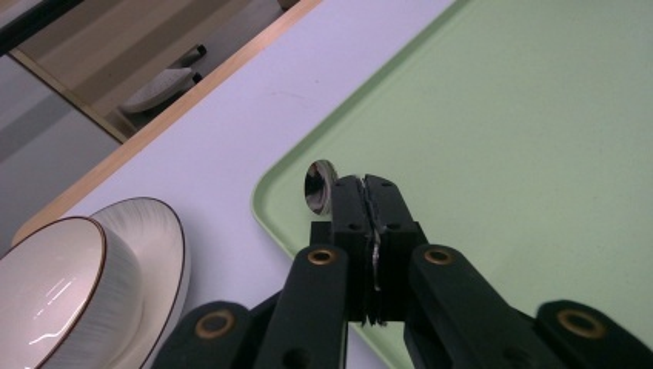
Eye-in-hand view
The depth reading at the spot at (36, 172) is 1125 millimeters.
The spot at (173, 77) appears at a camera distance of 1643 millimeters.
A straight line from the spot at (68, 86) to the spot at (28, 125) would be 170 millimeters long.
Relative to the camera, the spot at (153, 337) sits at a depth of 224 millimeters.
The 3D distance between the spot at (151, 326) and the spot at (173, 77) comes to 1674 millimeters.
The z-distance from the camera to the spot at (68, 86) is 1095 millimeters.
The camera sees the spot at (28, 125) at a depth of 1058 millimeters.
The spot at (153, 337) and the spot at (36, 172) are 1261 millimeters apart.
